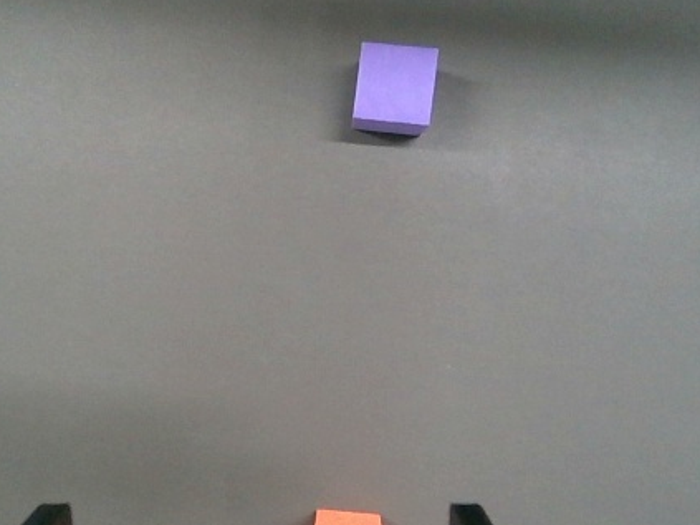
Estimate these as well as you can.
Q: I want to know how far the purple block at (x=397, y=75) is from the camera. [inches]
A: 20.1 inches or so.
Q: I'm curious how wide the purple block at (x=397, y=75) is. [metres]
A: I'd say 0.060 metres.
